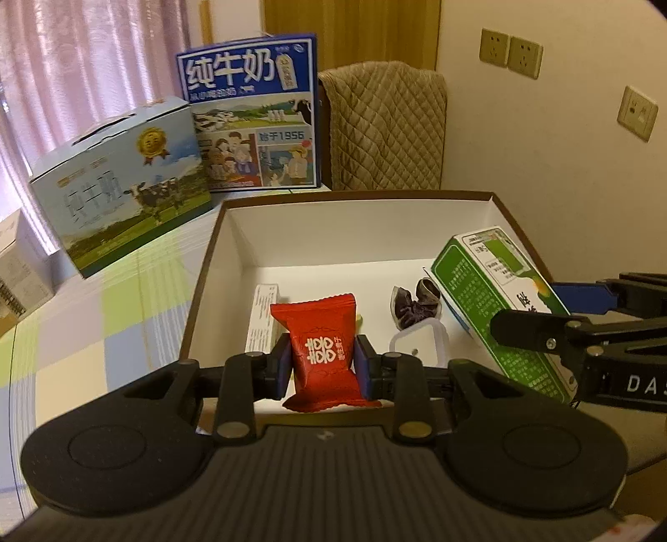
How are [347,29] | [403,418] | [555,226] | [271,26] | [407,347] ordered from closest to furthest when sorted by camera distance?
[403,418], [407,347], [271,26], [347,29], [555,226]

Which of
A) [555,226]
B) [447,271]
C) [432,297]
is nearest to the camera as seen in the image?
[447,271]

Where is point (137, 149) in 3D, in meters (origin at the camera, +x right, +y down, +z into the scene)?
(-0.270, -0.167, 0.368)

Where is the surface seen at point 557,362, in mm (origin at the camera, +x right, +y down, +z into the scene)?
(114, 48, 115)

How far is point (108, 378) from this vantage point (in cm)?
29.9

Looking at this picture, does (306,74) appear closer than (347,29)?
Yes

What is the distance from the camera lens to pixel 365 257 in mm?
420

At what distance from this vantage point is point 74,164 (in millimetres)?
309

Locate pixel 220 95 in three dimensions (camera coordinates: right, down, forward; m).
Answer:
(-0.167, -0.271, 0.425)

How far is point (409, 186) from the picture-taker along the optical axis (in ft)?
2.714

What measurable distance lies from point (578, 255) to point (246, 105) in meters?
0.797

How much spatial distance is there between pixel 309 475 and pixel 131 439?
0.124 ft

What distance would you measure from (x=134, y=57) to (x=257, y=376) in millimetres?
1366

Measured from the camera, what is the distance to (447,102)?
0.743 metres

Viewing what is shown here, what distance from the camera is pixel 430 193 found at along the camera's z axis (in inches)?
13.87

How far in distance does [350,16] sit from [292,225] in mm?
501

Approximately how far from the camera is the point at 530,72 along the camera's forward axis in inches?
19.34

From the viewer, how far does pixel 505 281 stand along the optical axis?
0.481ft

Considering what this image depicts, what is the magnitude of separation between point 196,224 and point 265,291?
236 millimetres

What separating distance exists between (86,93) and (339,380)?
4.739 ft

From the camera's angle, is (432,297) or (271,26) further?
(271,26)

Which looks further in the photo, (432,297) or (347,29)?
(347,29)

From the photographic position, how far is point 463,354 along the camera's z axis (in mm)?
324
